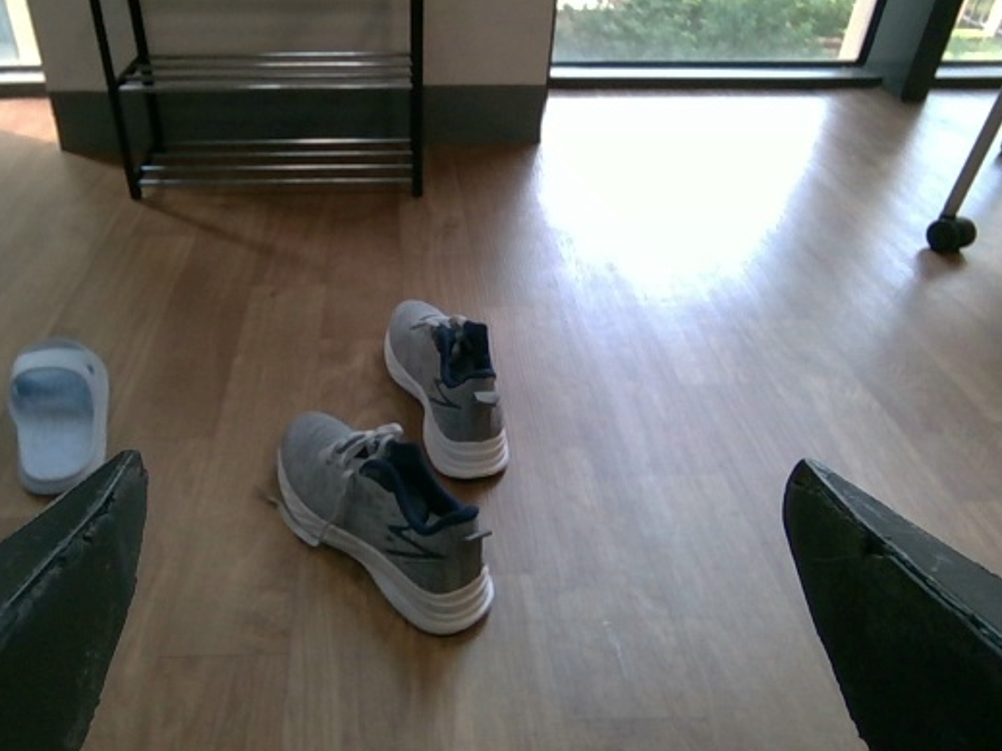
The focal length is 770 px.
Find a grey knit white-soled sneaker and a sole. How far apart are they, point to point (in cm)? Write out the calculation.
Grey knit white-soled sneaker: at (361, 495), depth ≈ 65.3 cm
Sole: at (439, 614), depth ≈ 63.2 cm
Offset across the image ≈ 11.4 cm
Depth offset = 65.3 − 63.2 = 2.1 cm
Straight-line distance = √(offset across the image² + depth offset²) = √(11.4² + 2.1²) = 11.6 cm
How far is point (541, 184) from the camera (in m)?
1.388
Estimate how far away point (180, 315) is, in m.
1.041
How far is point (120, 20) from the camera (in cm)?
138.0
